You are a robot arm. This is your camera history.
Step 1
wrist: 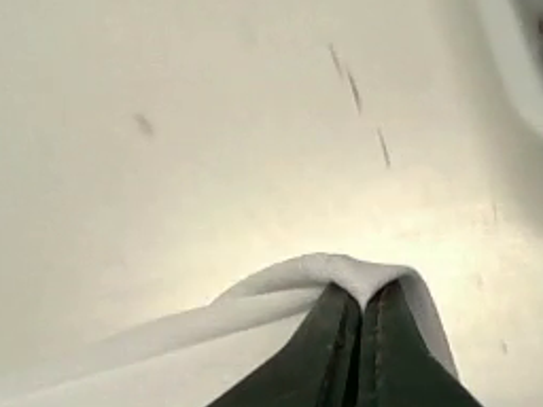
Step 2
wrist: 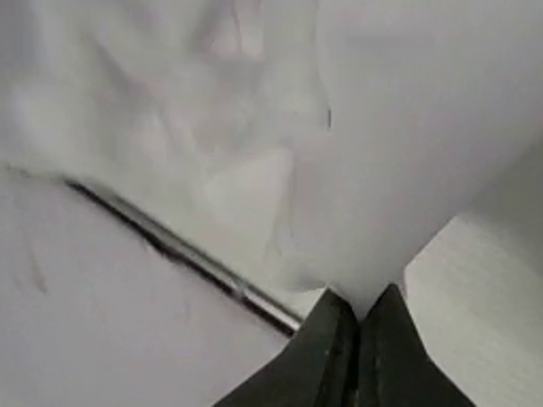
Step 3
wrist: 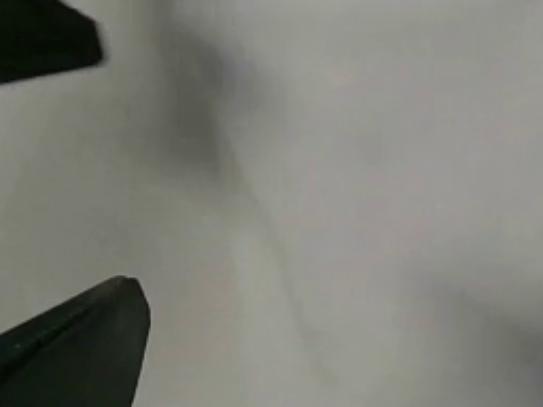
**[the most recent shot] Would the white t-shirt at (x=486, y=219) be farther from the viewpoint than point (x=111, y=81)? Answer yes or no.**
No

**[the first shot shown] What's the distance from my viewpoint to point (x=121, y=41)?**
Around 46 cm

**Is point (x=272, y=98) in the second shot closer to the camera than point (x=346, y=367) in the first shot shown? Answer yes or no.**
No

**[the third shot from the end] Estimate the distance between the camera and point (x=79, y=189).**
Around 45 cm

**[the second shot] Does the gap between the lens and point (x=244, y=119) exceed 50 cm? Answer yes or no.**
No

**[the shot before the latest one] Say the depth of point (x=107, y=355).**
Around 38 cm

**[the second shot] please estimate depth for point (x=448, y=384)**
Around 9 cm

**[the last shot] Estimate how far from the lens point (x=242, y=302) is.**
Around 34 cm

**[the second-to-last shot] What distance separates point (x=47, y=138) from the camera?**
Around 28 cm

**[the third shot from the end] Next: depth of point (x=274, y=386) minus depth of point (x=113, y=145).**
Around -36 cm

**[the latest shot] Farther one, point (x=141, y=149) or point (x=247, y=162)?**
Point (x=141, y=149)

